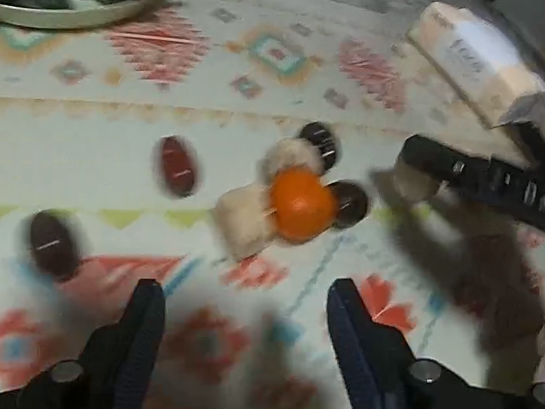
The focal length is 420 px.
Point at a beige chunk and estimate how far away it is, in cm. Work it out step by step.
Position in the image: (244, 221)
Endpoints: (235, 189), (256, 253)
Size in the image = √((256 - 235)² + (253 - 189)²) = 67 px
Real size ≈ 2.9 cm
Depth = focal length · real size / size in the image = 420 · 2.9 / 67 = 18.2 cm
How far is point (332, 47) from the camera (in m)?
0.350
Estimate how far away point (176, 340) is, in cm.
16.1
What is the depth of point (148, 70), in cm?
25.4
